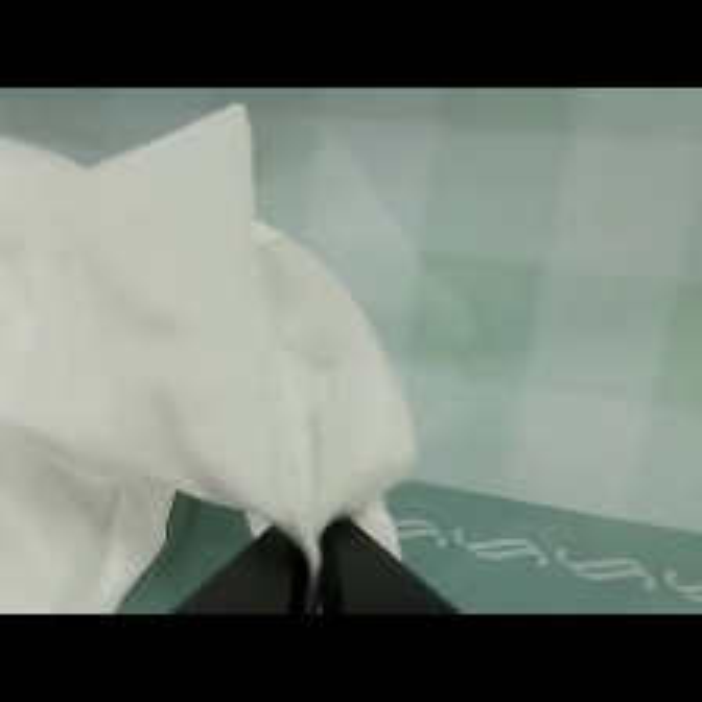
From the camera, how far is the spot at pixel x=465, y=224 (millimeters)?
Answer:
Around 235 millimeters
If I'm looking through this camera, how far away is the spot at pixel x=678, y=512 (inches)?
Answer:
Around 9.5 inches
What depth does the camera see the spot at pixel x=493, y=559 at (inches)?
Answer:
Around 10.3 inches
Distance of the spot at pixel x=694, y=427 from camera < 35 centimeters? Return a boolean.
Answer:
True
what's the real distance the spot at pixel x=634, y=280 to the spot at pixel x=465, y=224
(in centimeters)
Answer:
Around 5.6 centimeters
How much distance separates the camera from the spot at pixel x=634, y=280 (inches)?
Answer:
Around 8.9 inches
